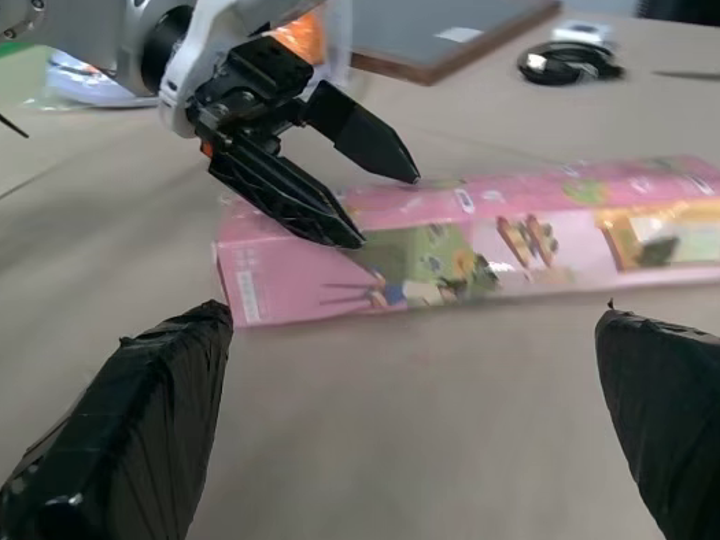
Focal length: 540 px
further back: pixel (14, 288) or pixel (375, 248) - pixel (14, 288)
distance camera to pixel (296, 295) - 0.260 meters
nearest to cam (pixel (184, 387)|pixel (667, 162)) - pixel (184, 387)
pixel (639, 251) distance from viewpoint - 0.263 meters
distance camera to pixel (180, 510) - 0.072 meters
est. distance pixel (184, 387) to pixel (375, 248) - 0.184 meters
